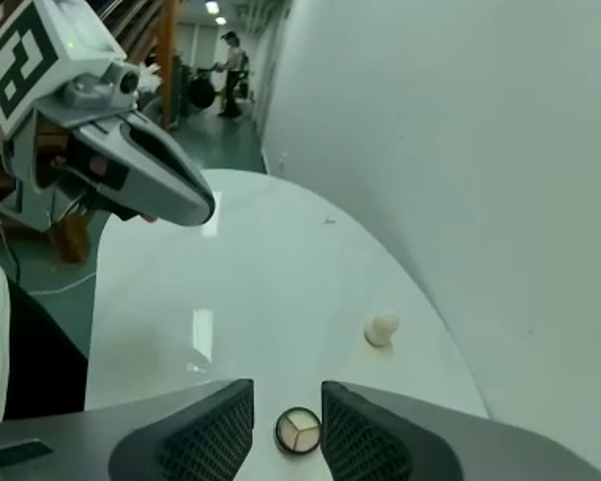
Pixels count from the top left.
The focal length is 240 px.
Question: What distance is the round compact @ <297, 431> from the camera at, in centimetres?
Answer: Around 19.8 centimetres.

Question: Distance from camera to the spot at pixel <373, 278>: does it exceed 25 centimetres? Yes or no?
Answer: yes

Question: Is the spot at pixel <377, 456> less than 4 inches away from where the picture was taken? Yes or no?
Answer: yes

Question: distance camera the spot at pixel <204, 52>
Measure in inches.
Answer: Close to 132.1 inches.

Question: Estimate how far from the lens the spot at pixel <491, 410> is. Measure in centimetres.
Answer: 26.1 centimetres.

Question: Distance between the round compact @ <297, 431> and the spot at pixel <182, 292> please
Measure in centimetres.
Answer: They're about 22.5 centimetres apart.

